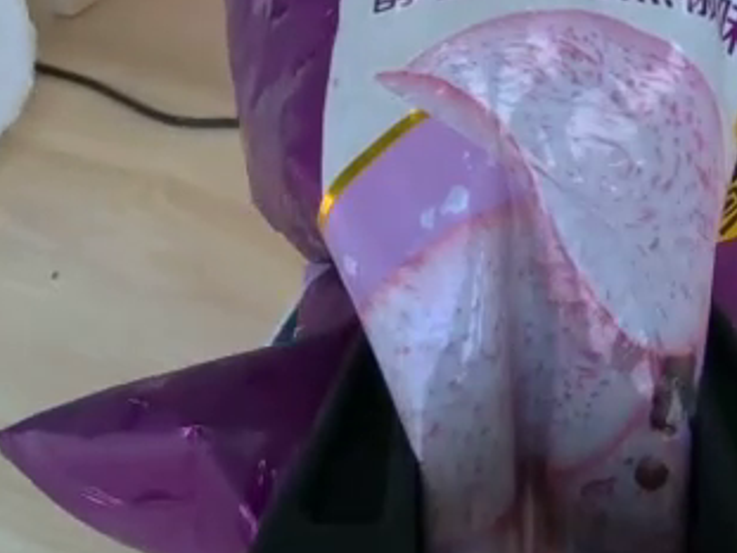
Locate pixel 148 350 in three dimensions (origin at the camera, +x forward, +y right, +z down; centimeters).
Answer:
(33.7, -8.9, 3.1)

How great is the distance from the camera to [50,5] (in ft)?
1.697

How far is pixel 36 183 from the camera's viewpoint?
41.5 centimetres

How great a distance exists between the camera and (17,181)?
0.416m

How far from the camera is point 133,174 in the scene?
428 mm

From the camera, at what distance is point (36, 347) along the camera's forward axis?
336 millimetres

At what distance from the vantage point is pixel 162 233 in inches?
15.48

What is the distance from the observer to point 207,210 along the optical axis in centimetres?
40.9

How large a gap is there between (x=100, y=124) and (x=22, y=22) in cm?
8.1

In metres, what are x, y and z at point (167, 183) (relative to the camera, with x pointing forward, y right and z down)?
(0.424, -0.102, -0.047)

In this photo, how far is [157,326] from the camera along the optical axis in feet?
1.141

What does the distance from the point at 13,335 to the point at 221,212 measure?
114 millimetres

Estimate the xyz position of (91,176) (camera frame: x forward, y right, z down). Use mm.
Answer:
(423, -138, -50)

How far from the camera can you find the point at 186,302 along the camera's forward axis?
35.8cm
